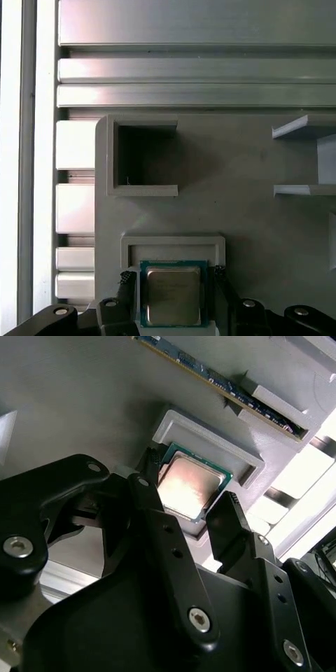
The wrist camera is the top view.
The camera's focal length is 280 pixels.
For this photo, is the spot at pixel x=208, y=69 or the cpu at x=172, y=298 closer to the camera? cpu at x=172, y=298
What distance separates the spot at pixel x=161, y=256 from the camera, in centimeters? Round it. 16
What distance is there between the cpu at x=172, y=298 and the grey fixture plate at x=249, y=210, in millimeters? 67
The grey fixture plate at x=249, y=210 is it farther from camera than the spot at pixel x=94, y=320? Yep
